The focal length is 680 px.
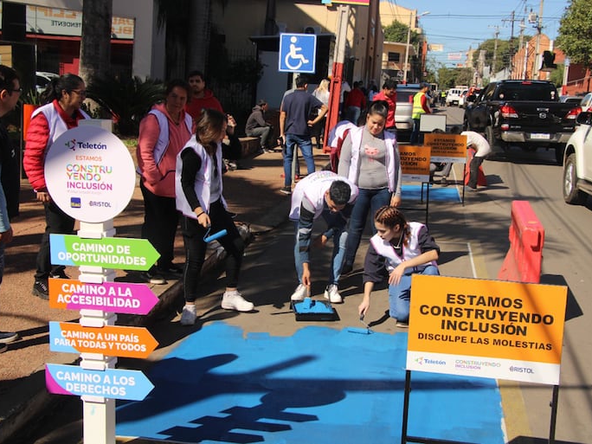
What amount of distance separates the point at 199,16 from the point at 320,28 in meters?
12.2

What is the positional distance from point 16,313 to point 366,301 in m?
2.84

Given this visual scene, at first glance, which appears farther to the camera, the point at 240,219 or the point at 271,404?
the point at 240,219

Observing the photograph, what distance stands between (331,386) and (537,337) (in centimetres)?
176

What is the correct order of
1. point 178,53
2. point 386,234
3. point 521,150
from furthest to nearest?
point 178,53, point 521,150, point 386,234

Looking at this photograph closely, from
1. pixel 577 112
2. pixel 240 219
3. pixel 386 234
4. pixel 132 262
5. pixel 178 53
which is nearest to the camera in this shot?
pixel 132 262

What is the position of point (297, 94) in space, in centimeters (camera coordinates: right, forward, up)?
(2, 1118, 210)

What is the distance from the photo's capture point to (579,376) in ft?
16.5

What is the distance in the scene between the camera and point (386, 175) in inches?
277

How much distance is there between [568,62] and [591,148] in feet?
176

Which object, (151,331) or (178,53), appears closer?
(151,331)

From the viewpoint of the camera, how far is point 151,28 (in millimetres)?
17852

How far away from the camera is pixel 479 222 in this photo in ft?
33.7

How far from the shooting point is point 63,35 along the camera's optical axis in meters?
19.7

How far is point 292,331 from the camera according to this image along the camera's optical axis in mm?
5912

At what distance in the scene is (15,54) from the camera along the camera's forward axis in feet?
42.4

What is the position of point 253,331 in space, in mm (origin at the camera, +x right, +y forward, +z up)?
(-372, 5887, -948)

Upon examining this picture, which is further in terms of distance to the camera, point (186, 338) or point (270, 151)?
point (270, 151)

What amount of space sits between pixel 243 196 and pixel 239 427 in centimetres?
727

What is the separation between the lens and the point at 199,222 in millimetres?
5695

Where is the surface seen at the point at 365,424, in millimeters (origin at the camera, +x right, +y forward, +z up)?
(438, 4247, -1274)

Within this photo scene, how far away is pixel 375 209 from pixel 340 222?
693 millimetres

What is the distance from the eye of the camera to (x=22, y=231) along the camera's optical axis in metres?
7.85
